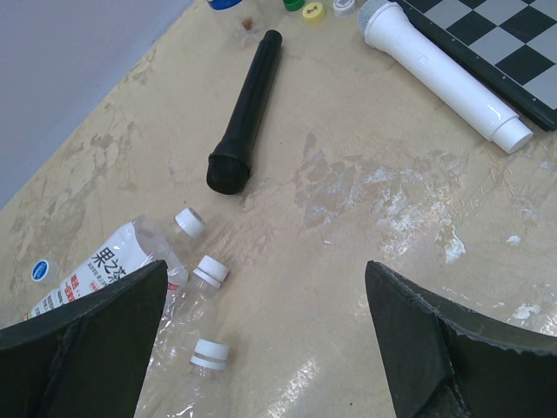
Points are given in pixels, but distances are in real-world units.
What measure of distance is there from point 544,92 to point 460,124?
0.070 m

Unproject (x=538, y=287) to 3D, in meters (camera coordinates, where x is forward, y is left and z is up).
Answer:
(0.268, -0.203, -0.061)

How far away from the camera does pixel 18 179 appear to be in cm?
55.7

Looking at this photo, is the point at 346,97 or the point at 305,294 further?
the point at 346,97

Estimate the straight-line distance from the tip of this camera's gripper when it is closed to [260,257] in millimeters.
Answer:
212

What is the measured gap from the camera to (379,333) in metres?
0.129

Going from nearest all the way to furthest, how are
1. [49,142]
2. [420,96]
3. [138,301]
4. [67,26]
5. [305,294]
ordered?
[138,301] → [305,294] → [420,96] → [67,26] → [49,142]

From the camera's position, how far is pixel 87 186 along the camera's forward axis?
49.1cm

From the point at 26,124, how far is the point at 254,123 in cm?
39.6

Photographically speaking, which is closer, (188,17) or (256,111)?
(256,111)

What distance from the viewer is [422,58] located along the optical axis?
1.132ft

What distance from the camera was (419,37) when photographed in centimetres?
35.3

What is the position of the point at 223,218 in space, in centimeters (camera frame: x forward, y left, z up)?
(39.2, 7.0, -0.7)

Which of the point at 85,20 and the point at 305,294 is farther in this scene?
the point at 85,20

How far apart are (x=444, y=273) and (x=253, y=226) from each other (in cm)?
19.4

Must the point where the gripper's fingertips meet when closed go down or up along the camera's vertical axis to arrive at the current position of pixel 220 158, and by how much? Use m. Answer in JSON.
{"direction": "up", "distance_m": 0.082}

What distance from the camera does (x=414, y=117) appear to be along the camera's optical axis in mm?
359

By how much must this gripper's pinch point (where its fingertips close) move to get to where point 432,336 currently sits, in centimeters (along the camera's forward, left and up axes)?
(-6.5, -4.5, -0.6)

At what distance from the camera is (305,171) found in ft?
1.243

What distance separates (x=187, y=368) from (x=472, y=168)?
33.8cm

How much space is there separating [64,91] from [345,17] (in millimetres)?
452

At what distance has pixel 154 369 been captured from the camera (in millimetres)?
339

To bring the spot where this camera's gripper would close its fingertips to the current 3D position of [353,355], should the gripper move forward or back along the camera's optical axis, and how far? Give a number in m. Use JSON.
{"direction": "forward", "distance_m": 0.146}

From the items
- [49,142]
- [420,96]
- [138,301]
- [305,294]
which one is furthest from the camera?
[49,142]

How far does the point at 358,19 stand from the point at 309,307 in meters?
0.332

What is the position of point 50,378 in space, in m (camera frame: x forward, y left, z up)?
(0.072, 0.050, -0.036)

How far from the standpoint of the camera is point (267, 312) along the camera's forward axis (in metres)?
0.334
